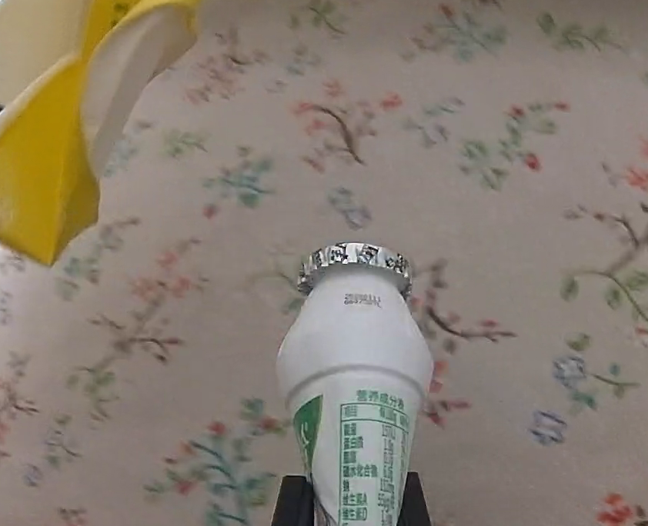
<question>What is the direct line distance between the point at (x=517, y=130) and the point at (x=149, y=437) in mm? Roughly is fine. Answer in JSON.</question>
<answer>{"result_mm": 204}</answer>
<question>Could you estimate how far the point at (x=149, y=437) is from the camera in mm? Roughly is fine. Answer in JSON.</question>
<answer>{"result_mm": 196}</answer>
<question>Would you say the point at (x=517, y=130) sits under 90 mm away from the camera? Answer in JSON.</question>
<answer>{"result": false}</answer>
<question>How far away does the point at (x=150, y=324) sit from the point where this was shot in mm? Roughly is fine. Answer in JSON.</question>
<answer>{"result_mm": 233}</answer>
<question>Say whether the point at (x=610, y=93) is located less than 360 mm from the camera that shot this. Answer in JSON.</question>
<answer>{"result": true}</answer>
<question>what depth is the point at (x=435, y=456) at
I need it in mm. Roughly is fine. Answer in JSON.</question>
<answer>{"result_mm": 145}</answer>
